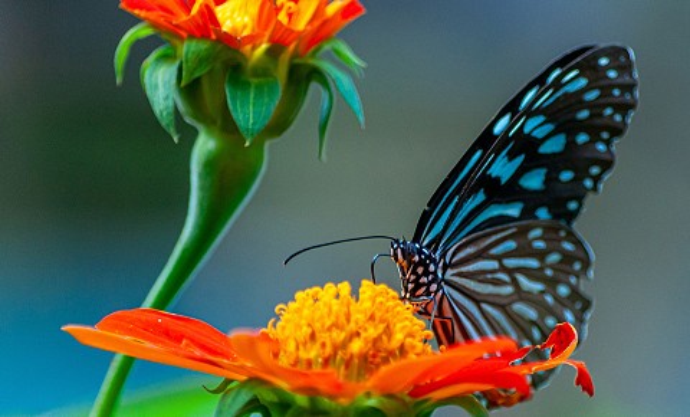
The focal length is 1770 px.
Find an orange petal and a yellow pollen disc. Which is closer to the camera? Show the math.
Orange petal: pixel (147, 351), depth ≈ 22.3 cm
Yellow pollen disc: pixel (347, 330), depth ≈ 25.2 cm
Comparison: 22.3 < 25.2
Closer to the camera: orange petal
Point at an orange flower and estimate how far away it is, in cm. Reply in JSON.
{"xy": [335, 350], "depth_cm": 24.9}
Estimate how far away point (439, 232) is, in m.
0.312
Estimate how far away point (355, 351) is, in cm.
24.8
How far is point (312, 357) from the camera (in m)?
0.249
